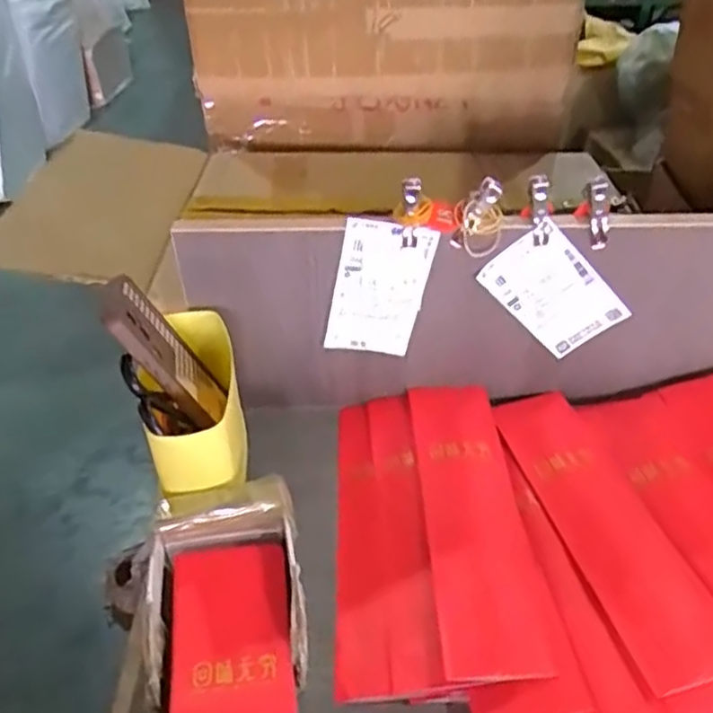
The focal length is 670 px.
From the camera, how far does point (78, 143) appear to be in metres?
0.953

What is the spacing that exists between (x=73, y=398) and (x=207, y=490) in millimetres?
1305

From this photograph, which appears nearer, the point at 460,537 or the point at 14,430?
the point at 460,537

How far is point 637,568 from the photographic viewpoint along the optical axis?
0.500m

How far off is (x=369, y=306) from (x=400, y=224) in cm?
8.5

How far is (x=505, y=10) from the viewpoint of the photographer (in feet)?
2.684

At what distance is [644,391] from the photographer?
63.7 centimetres

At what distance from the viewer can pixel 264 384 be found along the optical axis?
2.100ft

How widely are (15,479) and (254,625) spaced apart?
4.492 feet

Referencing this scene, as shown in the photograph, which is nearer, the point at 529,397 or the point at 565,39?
the point at 529,397

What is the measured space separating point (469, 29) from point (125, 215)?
1.989ft

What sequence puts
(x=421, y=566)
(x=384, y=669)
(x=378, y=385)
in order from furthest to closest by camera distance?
(x=378, y=385), (x=421, y=566), (x=384, y=669)

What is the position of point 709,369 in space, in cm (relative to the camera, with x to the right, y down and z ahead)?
(33.2, 1.2, 62.5)

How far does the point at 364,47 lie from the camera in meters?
0.873

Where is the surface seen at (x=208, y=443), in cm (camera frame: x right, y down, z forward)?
(-10.7, 6.3, 48.3)

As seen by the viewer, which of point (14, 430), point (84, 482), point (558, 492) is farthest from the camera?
point (14, 430)

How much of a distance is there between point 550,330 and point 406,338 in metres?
0.130

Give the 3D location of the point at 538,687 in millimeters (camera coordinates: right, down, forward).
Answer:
(116, 211, 425)

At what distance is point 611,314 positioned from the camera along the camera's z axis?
1.938 feet

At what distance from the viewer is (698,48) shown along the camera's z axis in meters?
0.705

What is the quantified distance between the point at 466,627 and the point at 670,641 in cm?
13.9

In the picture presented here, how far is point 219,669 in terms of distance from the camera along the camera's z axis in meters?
0.431

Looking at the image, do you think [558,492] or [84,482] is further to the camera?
[84,482]
